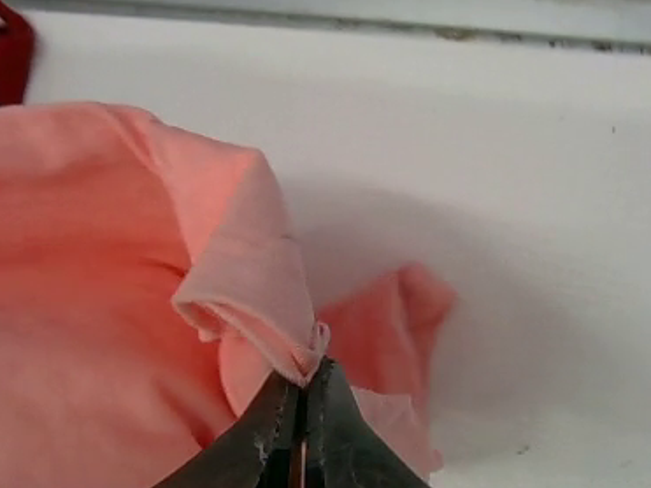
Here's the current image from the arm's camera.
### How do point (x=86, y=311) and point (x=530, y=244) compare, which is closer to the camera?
point (x=86, y=311)

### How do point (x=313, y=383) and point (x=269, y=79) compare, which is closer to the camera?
point (x=313, y=383)

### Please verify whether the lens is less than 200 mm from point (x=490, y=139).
no

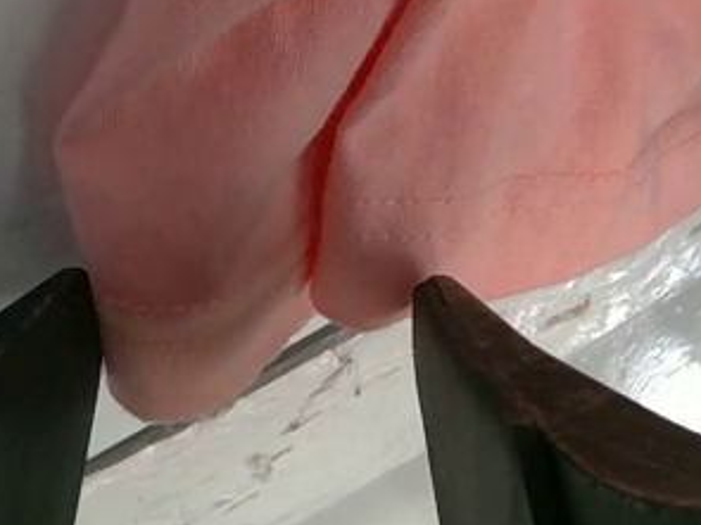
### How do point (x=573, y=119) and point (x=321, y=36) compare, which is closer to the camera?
point (x=321, y=36)

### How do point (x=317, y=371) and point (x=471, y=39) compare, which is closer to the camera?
point (x=471, y=39)

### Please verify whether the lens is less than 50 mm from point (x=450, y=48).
no

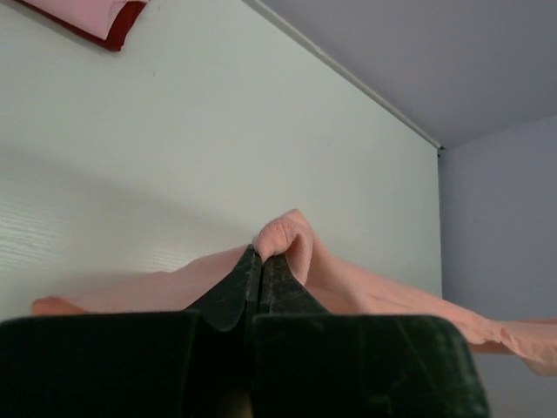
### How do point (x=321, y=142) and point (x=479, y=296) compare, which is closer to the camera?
point (x=321, y=142)

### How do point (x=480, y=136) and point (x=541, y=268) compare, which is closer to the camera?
point (x=541, y=268)

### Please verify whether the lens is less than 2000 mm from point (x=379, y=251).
yes

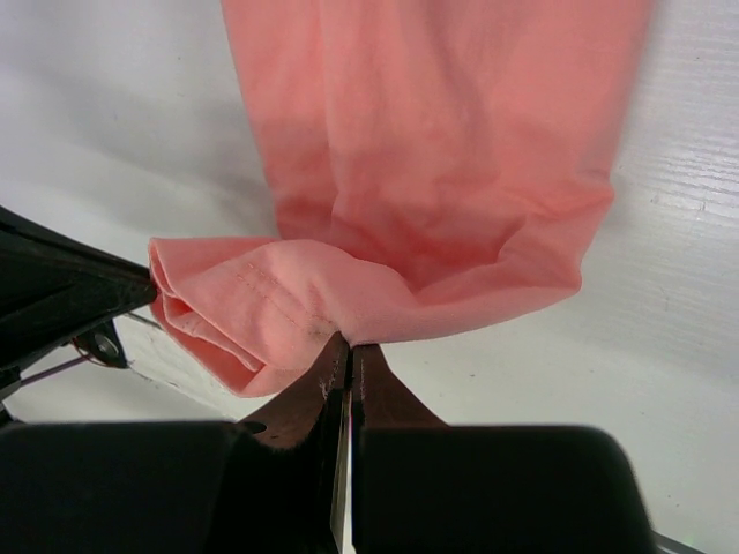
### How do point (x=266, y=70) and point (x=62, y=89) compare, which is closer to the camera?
point (x=266, y=70)

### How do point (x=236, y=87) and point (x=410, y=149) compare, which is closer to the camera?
point (x=410, y=149)

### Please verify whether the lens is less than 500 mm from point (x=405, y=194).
yes

